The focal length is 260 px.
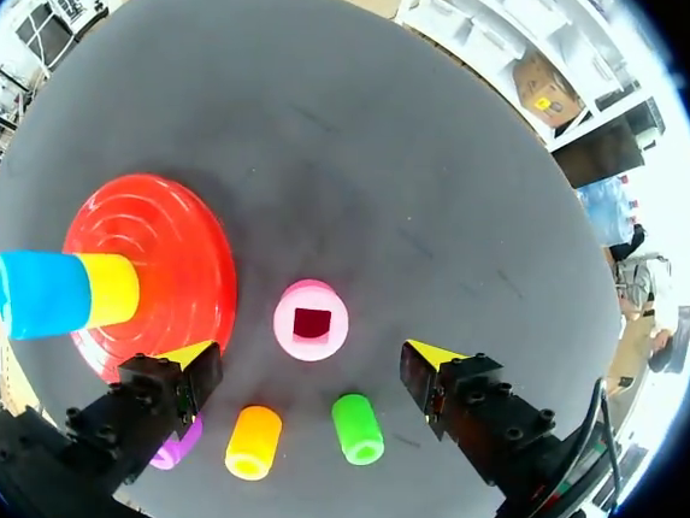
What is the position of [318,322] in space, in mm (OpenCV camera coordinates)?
(-12, 30, 116)

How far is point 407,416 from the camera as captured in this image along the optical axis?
0.175m

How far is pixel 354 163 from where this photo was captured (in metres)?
0.178

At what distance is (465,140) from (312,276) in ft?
0.587

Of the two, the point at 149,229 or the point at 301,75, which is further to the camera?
the point at 301,75

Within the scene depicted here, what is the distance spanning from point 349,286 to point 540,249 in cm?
19.9

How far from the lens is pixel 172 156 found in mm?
157

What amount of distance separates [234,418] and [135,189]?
18.7cm

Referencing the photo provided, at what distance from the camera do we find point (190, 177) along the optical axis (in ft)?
0.522

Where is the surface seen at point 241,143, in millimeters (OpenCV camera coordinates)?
(-76, -87, 166)

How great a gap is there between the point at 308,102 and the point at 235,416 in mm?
254

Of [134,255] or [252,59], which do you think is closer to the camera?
[134,255]

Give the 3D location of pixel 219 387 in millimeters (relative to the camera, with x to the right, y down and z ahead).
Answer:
(-90, 96, 155)

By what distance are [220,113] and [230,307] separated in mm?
153

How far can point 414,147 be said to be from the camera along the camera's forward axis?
186 mm

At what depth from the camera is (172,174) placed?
0.514ft

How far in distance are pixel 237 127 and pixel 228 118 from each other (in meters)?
0.013

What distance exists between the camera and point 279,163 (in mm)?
170

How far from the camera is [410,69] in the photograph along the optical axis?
19.1 centimetres

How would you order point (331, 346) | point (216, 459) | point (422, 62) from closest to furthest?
1. point (331, 346)
2. point (216, 459)
3. point (422, 62)

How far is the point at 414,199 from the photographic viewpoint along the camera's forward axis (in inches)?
7.20

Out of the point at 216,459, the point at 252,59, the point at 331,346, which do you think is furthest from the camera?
the point at 252,59
